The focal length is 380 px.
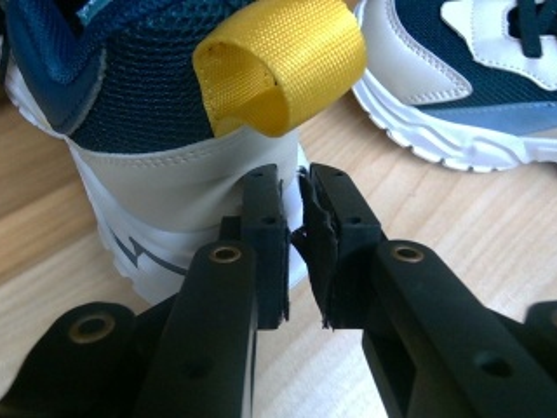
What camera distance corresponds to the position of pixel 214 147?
0.084 meters

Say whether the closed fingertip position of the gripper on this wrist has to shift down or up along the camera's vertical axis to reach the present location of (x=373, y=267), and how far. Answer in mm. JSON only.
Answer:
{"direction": "down", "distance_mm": 17}

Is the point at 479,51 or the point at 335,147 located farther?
the point at 335,147

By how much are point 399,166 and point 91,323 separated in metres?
0.175

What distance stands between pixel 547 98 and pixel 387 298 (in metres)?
0.142

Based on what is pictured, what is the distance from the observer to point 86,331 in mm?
61

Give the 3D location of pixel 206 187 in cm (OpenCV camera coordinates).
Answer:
(-1.8, -0.5, 9.5)

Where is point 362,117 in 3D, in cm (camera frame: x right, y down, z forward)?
(4.7, -5.1, 21.2)

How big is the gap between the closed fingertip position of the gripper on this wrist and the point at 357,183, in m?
0.094

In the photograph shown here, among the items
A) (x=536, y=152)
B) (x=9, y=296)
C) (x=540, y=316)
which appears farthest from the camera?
(x=536, y=152)

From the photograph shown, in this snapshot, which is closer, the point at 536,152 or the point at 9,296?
the point at 9,296

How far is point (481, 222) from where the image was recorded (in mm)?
196

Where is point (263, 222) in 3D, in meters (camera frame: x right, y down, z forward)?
(-0.003, 0.003, 0.084)

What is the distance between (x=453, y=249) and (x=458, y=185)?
0.038 m

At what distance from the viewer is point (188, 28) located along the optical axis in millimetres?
66

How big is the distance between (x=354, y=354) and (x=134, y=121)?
0.128 m

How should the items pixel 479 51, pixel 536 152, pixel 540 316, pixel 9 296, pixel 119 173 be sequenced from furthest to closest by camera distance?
pixel 536 152
pixel 479 51
pixel 9 296
pixel 119 173
pixel 540 316

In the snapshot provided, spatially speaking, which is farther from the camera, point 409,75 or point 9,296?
point 409,75

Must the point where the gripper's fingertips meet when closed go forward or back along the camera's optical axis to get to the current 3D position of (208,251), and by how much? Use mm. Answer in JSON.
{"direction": "back", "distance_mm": 31}

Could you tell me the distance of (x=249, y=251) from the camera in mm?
77

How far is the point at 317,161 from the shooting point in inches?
7.67

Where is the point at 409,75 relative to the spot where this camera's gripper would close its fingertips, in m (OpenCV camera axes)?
(0.057, -0.055, 0.062)

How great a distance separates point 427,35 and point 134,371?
170mm

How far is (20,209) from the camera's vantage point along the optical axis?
0.153 m

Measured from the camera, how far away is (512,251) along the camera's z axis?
0.191m

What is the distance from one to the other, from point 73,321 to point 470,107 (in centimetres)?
17.2

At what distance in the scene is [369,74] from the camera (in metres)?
0.179
